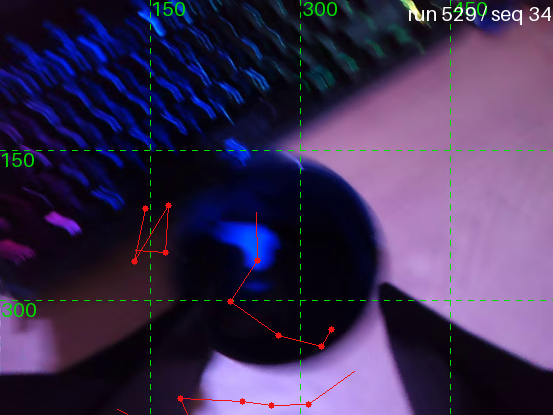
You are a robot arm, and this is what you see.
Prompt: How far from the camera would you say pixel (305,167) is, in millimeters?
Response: 161 millimeters

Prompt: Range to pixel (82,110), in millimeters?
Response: 206 millimeters

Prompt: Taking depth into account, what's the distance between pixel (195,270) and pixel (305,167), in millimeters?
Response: 60 millimeters

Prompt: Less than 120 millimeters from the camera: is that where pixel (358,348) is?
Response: no

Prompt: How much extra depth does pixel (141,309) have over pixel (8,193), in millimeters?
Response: 30 millimeters

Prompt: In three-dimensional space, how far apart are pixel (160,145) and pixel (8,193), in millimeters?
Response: 75 millimeters

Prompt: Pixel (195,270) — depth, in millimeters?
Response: 150 millimeters

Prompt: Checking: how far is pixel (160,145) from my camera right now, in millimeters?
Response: 211 millimeters

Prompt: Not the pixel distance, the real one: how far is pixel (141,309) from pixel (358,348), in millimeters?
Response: 129 millimeters

